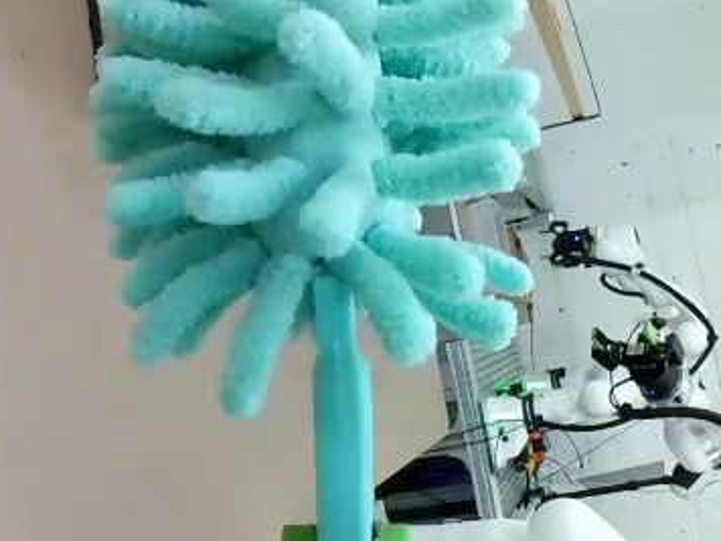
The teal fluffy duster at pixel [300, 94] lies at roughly 108 millimeters from the camera.
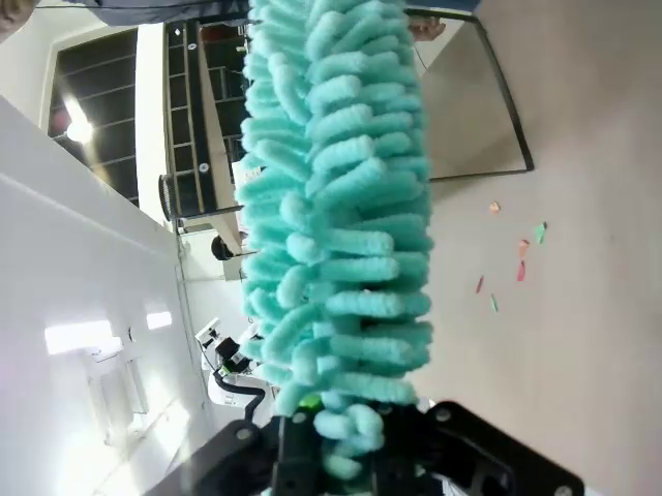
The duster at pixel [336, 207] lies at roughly 111 millimeters from the camera.
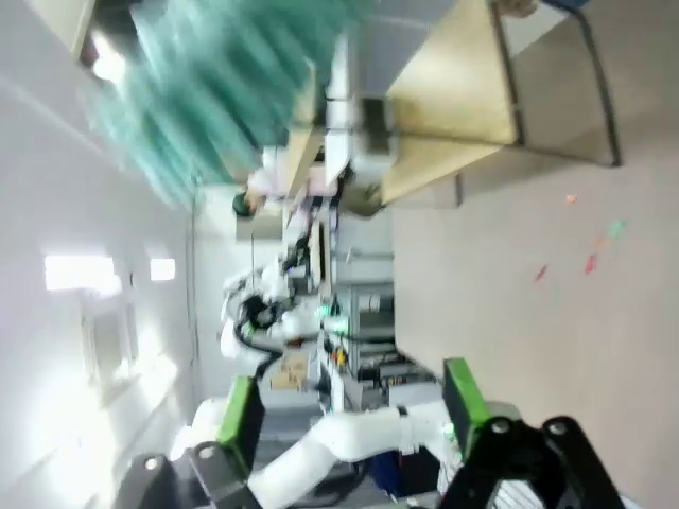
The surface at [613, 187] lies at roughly 316 millimeters from the camera.
